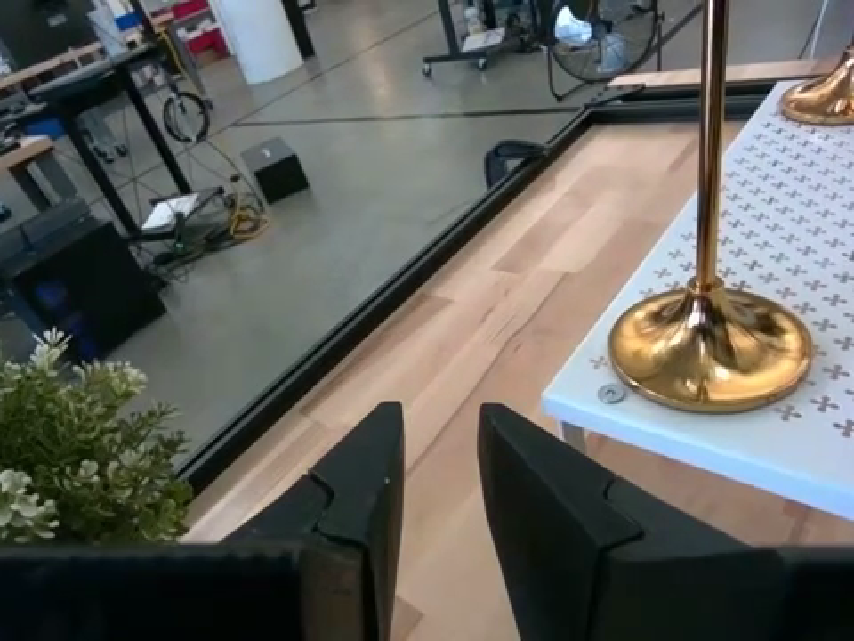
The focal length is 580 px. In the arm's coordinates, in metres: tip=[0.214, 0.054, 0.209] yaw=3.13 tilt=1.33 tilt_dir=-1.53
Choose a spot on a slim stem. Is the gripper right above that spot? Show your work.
Slim stem: at (714, 54)
Going straight down, the gripper lands: below the picture
Offset right in the picture ≈ 0.090 m
Offset up in the picture ≈ 0.095 m
Picture right, in the arm's axes = (cos(yaw), sin(yaw)) = (cos(3.13), sin(3.13)) = (-1.000, 0.012)
Picture up, in the arm's axes = (-sin(yaw), cos(yaw)) = (-0.012, -1.000)
Move = offset right × picture right + offset up × picture up = 0.090 × (-1.000, 0.012) + 0.095 × (-0.012, -1.000) = (-0.091, -0.094) m
New position = tip + move = (0.214, 0.054) + (-0.091, -0.094) = (0.123, -0.040) m
Length of the move = √((-0.091)² + (-0.094)²) = 0.131 m
Lined up (within 0.02 m)? 0.131 ≥ 0.02, so no
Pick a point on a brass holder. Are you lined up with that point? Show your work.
Brass holder: at (710, 346)
Going straight down, the gripper lands: below the picture
Offset right in the picture ≈ 0.091 m
Offset up in the picture ≈ 0.082 m
Picture right, in the arm's axes = (cos(yaw), sin(yaw)) = (cos(3.13), sin(3.13)) = (-1.000, 0.012)
Picture up, in the arm's axes = (-sin(yaw), cos(yaw)) = (-0.012, -1.000)
Move = offset right × picture right + offset up × picture up = 0.091 × (-1.000, 0.012) + 0.082 × (-0.012, -1.000) = (-0.092, -0.081) m
New position = tip + move = (0.214, 0.054) + (-0.092, -0.081) = (0.122, -0.027) m
Length of the move = √((-0.092)² + (-0.081)²) = 0.123 m
Lined up (within 0.02 m)? 0.123 ≥ 0.02, so no
